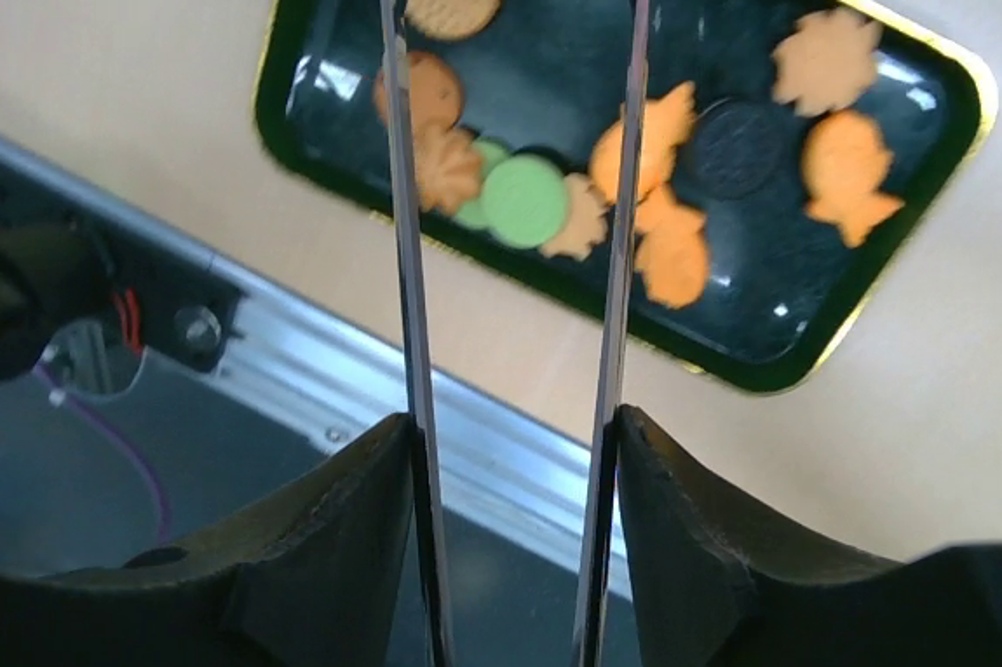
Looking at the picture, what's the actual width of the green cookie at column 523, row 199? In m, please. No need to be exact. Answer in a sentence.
To fit around the green cookie at column 523, row 199, the fingers should spread 0.04 m.
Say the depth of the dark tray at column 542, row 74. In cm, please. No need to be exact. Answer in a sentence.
The dark tray at column 542, row 74 is at a depth of 33 cm.
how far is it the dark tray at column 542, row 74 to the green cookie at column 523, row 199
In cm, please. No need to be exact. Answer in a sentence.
A straight line from the dark tray at column 542, row 74 to the green cookie at column 523, row 199 would be 6 cm long.
